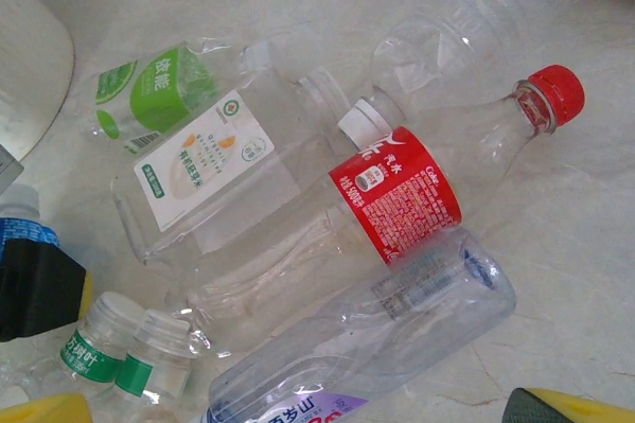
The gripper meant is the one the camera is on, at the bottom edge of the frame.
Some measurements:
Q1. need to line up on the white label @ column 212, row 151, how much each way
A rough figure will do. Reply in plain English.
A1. The offset is 52 millimeters left and 16 millimeters up.

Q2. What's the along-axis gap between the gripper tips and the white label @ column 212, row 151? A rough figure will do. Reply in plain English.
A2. 198 millimeters from the fingertips.

